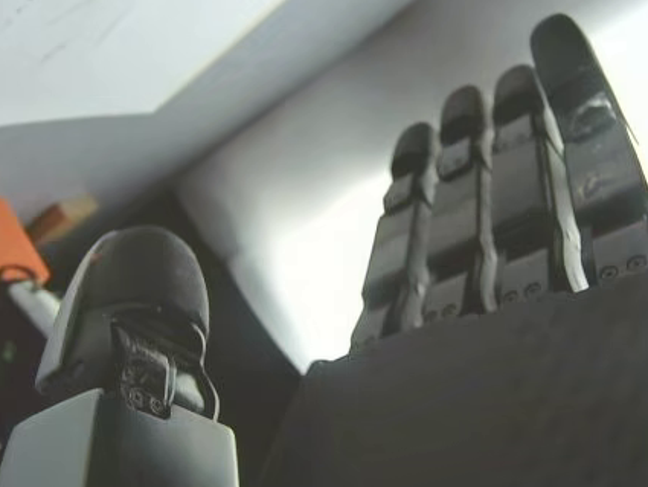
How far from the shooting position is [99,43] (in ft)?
0.783

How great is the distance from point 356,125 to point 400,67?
0.217ft

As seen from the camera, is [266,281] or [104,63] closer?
[104,63]

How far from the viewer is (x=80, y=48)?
0.234 metres

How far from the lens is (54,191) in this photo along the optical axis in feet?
1.350

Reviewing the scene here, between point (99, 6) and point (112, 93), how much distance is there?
0.085 m

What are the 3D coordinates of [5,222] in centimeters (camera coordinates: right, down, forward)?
(-20.4, -1.4, 36.7)

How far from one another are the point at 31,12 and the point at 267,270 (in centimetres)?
36.7

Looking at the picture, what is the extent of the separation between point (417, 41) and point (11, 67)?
0.292m

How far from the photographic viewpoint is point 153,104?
0.339 m

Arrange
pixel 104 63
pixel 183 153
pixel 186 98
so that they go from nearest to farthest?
1. pixel 104 63
2. pixel 186 98
3. pixel 183 153

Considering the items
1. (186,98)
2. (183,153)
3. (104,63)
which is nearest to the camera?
(104,63)

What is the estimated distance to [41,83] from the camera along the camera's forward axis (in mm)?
249

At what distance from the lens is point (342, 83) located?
1.499ft

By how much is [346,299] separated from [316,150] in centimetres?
15.1

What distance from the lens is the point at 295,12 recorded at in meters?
0.310

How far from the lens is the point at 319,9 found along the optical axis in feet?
1.064

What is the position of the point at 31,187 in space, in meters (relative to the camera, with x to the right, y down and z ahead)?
(-0.195, -0.038, 0.379)

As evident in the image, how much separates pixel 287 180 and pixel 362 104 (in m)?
0.109

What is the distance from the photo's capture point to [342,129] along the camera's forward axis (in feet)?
1.539

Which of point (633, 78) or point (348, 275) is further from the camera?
point (348, 275)

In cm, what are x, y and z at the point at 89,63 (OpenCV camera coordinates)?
(-10.6, -8.2, 25.1)

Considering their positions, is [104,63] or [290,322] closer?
[104,63]
